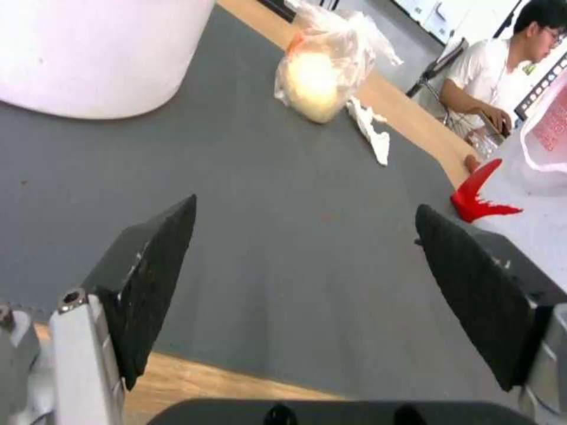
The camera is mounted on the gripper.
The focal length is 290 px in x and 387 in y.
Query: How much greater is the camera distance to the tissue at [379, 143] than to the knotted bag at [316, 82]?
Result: 7.4 centimeters
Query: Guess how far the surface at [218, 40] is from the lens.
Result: 34.9 centimeters
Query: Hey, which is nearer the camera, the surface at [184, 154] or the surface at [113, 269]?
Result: The surface at [113, 269]
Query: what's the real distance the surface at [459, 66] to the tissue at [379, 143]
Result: 193.0 centimeters
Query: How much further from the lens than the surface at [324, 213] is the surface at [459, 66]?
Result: 162.5 centimeters
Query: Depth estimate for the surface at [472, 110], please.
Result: 176.8 centimeters
